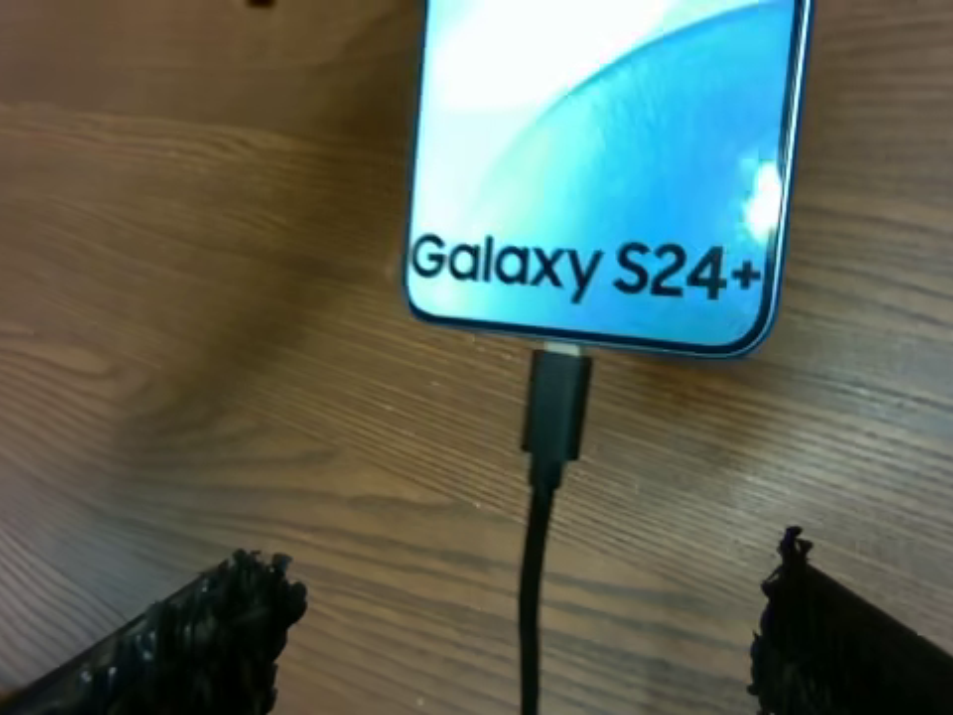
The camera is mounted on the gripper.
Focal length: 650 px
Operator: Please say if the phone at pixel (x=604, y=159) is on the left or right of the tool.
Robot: Right
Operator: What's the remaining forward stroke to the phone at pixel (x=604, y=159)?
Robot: 4.6 centimetres
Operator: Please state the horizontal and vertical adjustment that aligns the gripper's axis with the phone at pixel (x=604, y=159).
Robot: Right: 1.3 centimetres and up: 5.5 centimetres
